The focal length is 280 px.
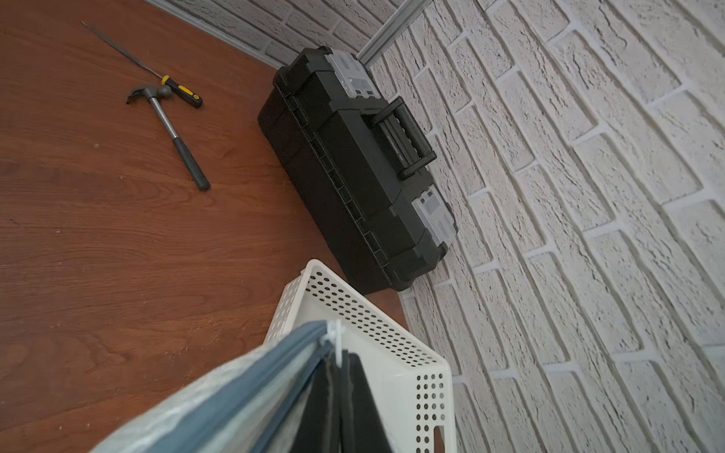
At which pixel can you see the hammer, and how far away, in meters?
(175, 137), 0.378 meters

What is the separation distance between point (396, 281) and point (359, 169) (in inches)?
7.31

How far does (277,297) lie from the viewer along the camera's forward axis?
0.414 metres

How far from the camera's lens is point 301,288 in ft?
1.204

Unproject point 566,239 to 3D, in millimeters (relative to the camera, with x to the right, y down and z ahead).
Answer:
(345, 20, 507)

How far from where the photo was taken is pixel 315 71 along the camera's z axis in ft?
1.440

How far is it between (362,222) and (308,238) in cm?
10.6

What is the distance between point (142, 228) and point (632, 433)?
699 millimetres

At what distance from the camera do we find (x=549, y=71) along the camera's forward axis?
540mm

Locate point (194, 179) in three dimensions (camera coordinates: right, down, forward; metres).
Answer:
(-0.242, -0.064, 0.380)

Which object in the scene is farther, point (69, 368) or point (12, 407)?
point (69, 368)

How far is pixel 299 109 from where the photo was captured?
1.523 ft

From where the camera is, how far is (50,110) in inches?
11.36

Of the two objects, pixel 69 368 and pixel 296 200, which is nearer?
pixel 69 368

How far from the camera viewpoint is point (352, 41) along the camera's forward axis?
765 millimetres

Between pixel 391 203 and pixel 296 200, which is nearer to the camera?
pixel 391 203

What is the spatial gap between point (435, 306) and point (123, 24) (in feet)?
2.444

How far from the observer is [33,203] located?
0.253 m

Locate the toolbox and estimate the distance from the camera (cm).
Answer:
(345, 162), 46.4 cm
